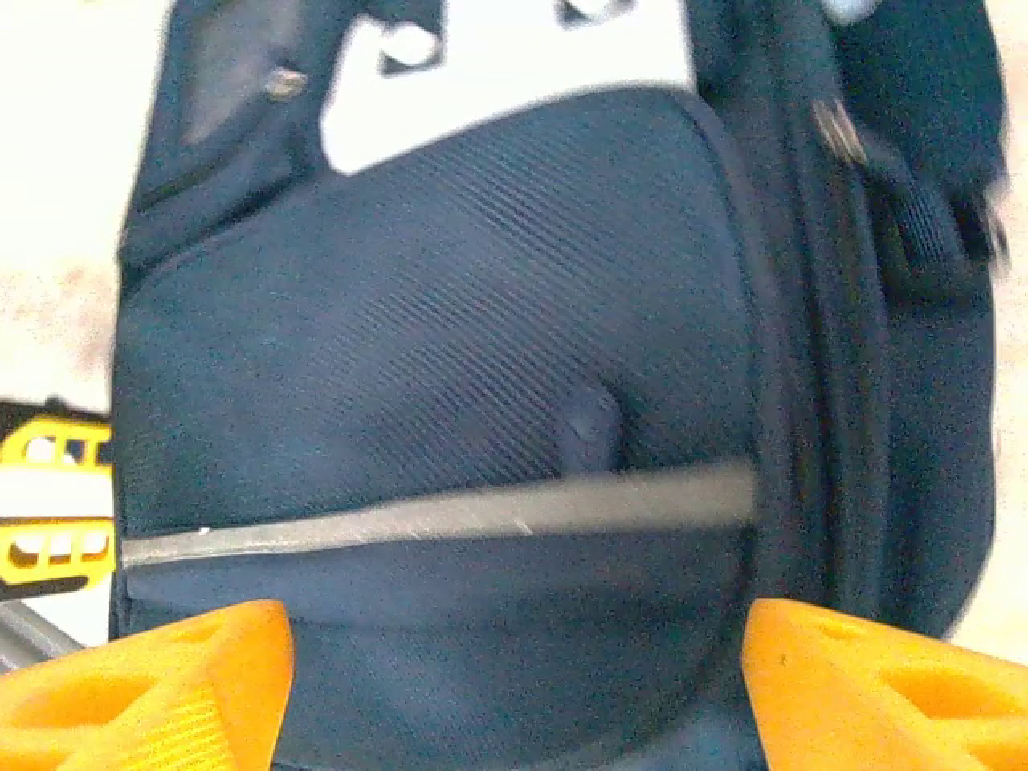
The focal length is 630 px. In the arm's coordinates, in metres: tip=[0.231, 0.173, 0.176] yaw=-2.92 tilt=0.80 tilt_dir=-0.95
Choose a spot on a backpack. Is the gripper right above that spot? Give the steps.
Backpack: pixel (554, 330)
Going straight down, the gripper lands at: (601, 610)
Gap right in the image ≈ -0.007 m
Gap up in the image ≈ 0.064 m
Image right, in the arm's axes = (cos(yaw), sin(yaw)) = (cos(-2.92), sin(-2.92)) = (-0.976, -0.220)
Image up, in the arm's axes = (-sin(yaw), cos(yaw)) = (0.220, -0.976)
Move = gap right · image right + gap up · image up = -0.007 · (-0.976, -0.220) + 0.064 · (0.220, -0.976) = (0.021, -0.061) m
Goal = tip + move = (0.231, 0.173) + (0.021, -0.061) = (0.252, 0.112) m
Distance to move = √(0.021² + (-0.061)²) = 0.065 m
Lined up (within 0.02 m)? 0.065 ≥ 0.02, so no
